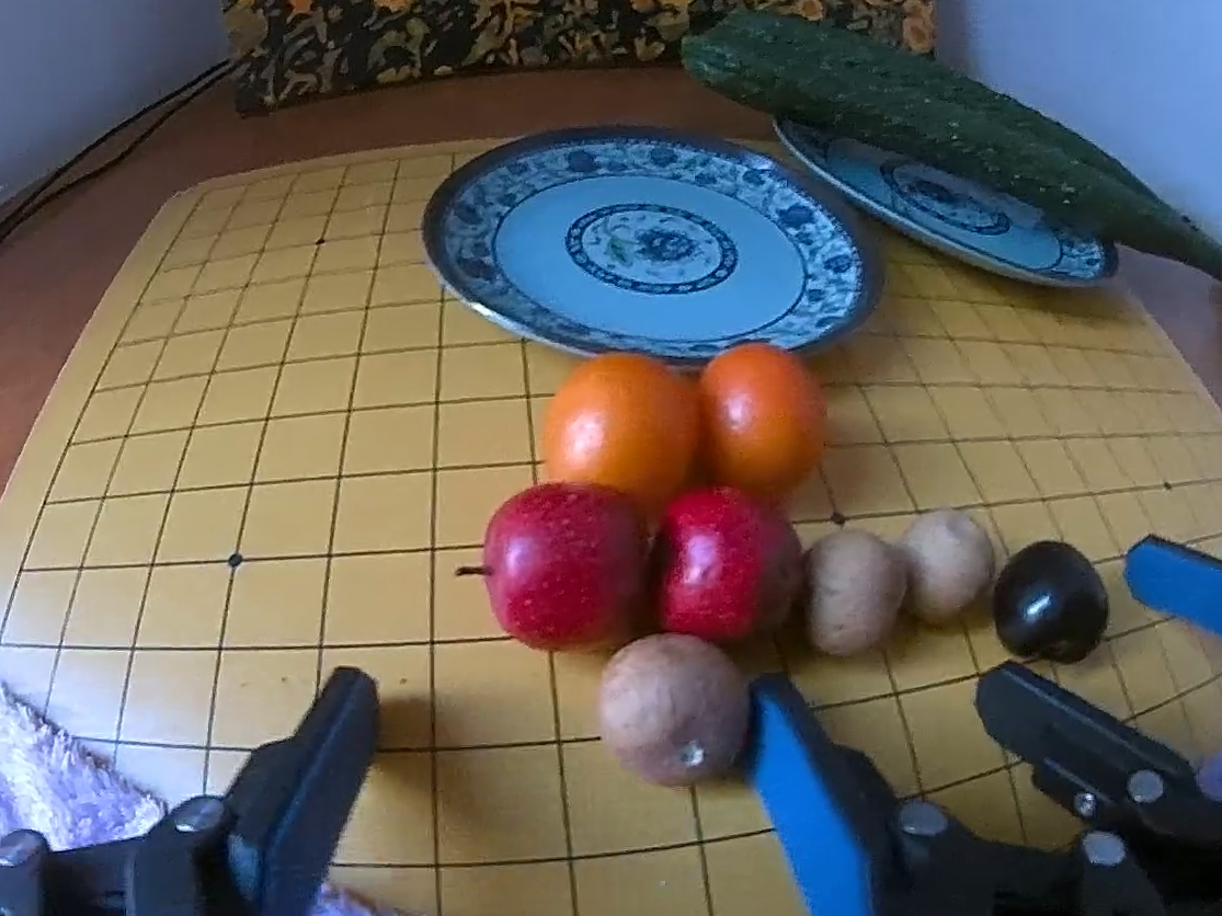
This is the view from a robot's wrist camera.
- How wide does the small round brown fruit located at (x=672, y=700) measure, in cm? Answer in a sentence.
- The real width of the small round brown fruit located at (x=672, y=700) is roughly 2.5 cm.
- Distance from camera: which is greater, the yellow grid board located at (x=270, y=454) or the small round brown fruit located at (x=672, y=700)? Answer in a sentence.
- Of the yellow grid board located at (x=270, y=454) and the small round brown fruit located at (x=672, y=700), the one farther from the camera is the yellow grid board.
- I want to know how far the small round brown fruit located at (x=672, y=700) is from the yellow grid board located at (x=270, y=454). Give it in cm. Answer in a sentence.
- From the small round brown fruit located at (x=672, y=700) to the yellow grid board located at (x=270, y=454) it is 11.9 cm.
